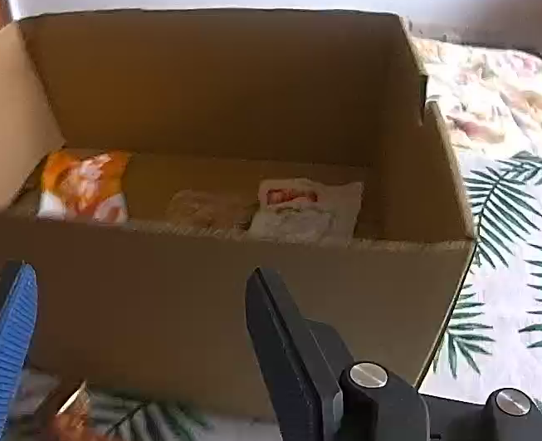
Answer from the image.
Query: What's the depth to the orange packet at x=83, y=185? Roughly is fine.
Result: 357 millimeters
Query: Tell me the distance from the viewpoint to the white packet at x=308, y=210. Roughly is fine.
Result: 350 millimeters
Query: please estimate depth for the floral quilt at x=495, y=88
Roughly is fine.
Result: 1091 millimeters
Query: The surface at x=121, y=177 or the surface at x=13, y=430, farther from camera?
Result: the surface at x=121, y=177
Query: how much deeper in the frame is the surface at x=205, y=37 than the surface at x=383, y=260
Roughly is fine.
Result: 195 millimeters
Query: What's the distance to the surface at x=341, y=193 from the camera position? Roughly is fine.
Result: 364 millimeters
Query: The surface at x=328, y=140: more than 300 millimeters from the lens or not? Reply YES or NO.
Result: YES
Query: I want to know how far the surface at x=503, y=105 is from the camera. Roughly is fine.
Result: 1034 millimeters
